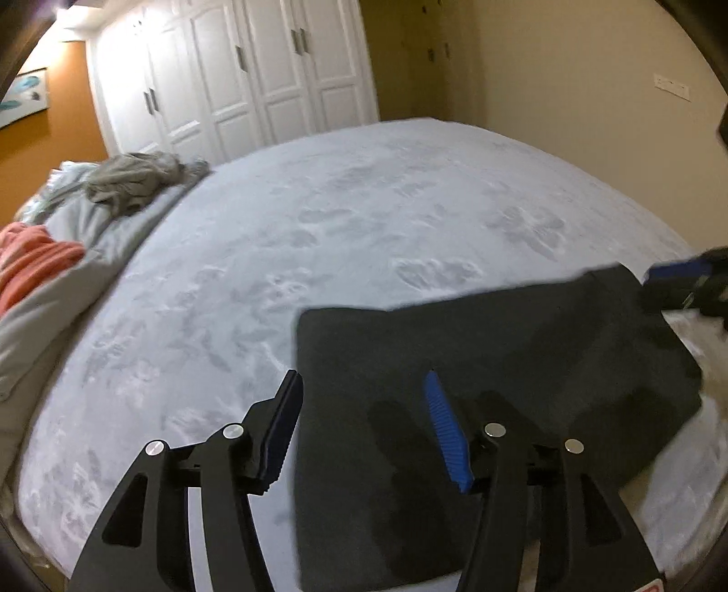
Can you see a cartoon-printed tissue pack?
No.
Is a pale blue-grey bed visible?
Yes.
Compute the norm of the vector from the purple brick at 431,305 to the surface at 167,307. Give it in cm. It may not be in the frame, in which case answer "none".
none
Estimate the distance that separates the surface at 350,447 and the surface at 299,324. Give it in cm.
12.5 cm.
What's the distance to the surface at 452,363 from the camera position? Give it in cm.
19.1 cm.
